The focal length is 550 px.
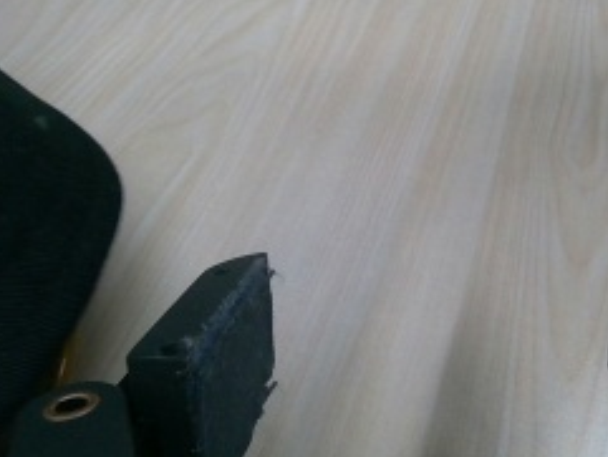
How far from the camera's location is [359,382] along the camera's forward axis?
0.17 m

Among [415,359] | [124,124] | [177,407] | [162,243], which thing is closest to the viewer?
[177,407]

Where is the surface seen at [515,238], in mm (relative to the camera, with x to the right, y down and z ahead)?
(78, 4, 192)

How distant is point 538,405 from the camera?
153mm

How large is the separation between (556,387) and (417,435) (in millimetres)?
46

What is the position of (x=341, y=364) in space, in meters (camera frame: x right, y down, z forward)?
(0.012, 0.043, 0.171)

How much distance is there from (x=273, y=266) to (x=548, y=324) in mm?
97

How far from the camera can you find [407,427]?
6.11 inches

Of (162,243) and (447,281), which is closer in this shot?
(447,281)

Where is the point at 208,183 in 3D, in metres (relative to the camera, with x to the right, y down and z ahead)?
(-0.037, -0.018, 0.228)

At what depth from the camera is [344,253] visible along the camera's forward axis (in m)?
0.20

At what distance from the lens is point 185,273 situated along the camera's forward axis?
0.20 meters

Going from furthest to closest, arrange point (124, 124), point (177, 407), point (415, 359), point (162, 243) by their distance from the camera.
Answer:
1. point (124, 124)
2. point (162, 243)
3. point (415, 359)
4. point (177, 407)

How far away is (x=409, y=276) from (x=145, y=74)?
16.8 cm

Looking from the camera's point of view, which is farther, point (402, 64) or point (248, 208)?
point (402, 64)

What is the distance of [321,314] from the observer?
183mm

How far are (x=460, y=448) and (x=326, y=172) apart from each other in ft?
0.39

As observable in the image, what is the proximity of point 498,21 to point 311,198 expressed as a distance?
0.498ft

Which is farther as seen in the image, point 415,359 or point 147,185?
point 147,185

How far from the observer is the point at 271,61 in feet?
0.90

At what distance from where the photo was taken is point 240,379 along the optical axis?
0.283 ft

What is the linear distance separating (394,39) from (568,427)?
0.20 m

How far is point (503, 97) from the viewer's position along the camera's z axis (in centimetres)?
24.1
